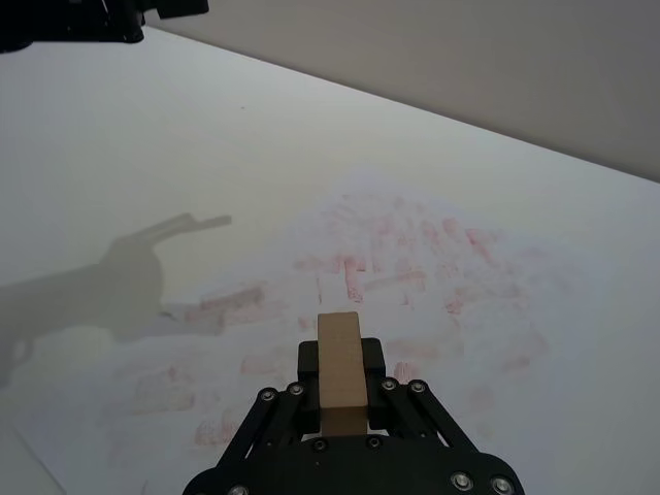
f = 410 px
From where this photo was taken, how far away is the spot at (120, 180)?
339 millimetres

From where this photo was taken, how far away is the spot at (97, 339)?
219 millimetres

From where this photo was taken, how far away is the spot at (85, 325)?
226 millimetres

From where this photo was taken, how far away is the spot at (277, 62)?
571 millimetres

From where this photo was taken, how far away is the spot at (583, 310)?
248 millimetres

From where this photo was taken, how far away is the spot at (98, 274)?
255 millimetres

